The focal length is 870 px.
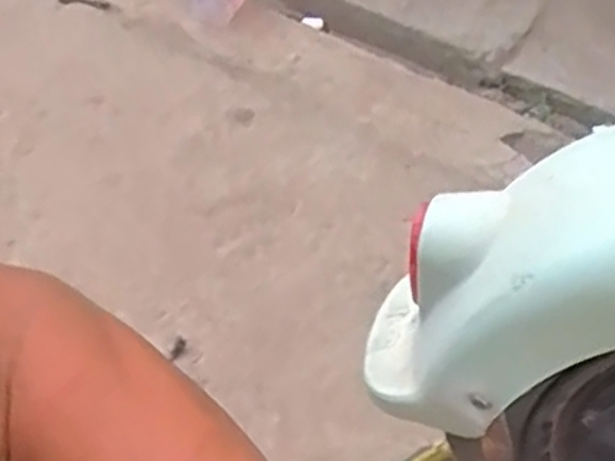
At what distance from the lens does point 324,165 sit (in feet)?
3.426

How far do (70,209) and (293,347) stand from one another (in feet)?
1.026

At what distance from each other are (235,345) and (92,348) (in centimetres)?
53.5

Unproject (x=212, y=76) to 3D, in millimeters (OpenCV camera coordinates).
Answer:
(-125, -204, 1144)

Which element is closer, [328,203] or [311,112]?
[328,203]

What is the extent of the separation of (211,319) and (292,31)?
51.8cm

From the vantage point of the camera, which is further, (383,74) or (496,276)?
(383,74)

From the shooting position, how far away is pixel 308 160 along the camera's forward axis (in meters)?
1.045

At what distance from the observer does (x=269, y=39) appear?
1.211 m

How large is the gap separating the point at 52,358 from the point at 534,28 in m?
1.115

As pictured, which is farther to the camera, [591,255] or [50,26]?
[50,26]

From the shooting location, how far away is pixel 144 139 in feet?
3.447

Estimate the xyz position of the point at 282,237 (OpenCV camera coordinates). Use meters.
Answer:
(-0.028, 0.007, 0.951)

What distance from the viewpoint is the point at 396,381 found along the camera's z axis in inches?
18.28

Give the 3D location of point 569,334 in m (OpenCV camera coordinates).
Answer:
(0.106, 0.042, 0.359)

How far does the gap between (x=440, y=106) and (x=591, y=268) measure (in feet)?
2.692

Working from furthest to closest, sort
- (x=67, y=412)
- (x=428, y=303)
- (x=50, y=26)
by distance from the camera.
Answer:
(x=50, y=26) → (x=428, y=303) → (x=67, y=412)

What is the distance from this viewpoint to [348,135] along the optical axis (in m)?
1.091

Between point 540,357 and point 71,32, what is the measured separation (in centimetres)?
100.9

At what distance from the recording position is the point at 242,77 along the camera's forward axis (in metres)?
1.147

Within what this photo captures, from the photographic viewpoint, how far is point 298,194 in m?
1.000

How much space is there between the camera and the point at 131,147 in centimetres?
103.7

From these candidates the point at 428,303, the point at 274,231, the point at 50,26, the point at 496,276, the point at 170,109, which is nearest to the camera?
the point at 496,276
